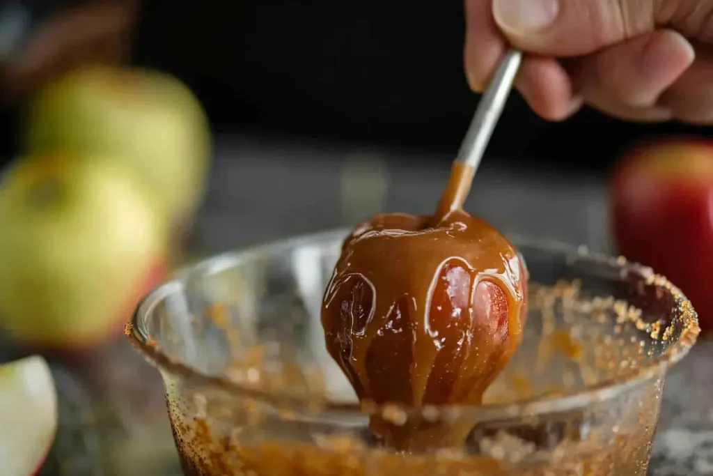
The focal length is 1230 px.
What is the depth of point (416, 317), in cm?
34.3
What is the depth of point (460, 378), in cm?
35.1
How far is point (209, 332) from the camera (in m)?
0.420
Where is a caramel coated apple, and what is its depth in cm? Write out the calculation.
Pixel: (424, 308)
Opposite edges: (331, 355), (521, 261)
Size in the image = sqrt((521 - 331)^2 + (355 - 261)^2) = 212 px
Physical size ≈ 6.0 cm
Depth = focal length * physical size / size in the image = 1230 * 6.0 / 212 = 34.8 cm
